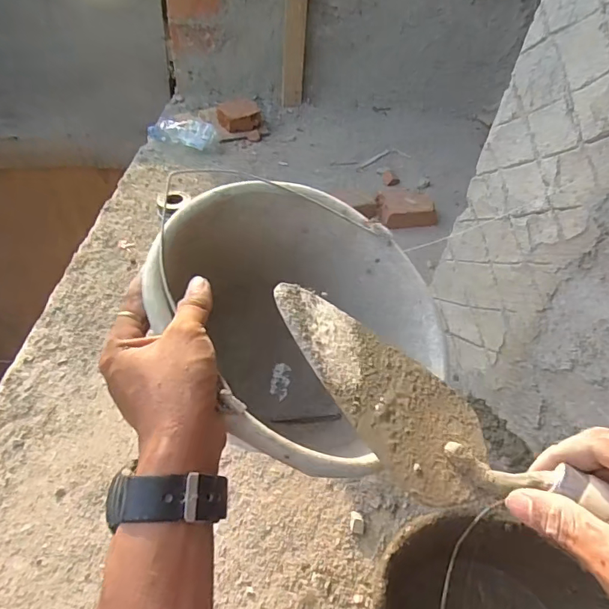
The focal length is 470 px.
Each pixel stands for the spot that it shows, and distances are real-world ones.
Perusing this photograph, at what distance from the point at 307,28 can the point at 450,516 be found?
4.954 feet

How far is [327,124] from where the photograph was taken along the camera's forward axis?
1557 mm

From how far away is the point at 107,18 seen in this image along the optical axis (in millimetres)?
1578

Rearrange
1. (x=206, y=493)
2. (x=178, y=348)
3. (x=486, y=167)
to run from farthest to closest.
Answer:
(x=486, y=167)
(x=178, y=348)
(x=206, y=493)

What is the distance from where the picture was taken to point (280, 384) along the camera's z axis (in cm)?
49.6

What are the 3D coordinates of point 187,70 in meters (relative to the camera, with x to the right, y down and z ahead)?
(-0.391, -0.784, 1.559)

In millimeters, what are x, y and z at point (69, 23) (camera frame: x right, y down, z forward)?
(-790, -946, 1568)

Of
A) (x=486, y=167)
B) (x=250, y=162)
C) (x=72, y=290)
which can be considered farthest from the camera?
(x=250, y=162)

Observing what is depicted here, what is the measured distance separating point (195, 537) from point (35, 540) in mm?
514

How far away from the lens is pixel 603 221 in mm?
550

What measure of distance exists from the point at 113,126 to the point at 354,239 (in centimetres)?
170.2

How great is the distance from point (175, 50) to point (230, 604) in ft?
5.173

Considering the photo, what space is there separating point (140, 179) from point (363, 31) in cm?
91.8

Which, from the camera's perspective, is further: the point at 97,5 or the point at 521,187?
the point at 97,5

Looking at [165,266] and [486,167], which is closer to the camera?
[165,266]

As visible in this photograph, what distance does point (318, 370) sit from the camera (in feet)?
0.902

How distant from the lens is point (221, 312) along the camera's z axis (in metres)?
0.493

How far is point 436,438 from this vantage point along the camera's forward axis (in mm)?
282

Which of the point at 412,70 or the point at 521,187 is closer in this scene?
the point at 521,187

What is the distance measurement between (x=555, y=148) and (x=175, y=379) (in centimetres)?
55.2

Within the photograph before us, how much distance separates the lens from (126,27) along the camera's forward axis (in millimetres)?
1607

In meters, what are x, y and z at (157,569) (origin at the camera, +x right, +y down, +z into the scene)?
(-0.072, 0.130, 0.229)

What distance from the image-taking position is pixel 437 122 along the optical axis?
166.5 cm
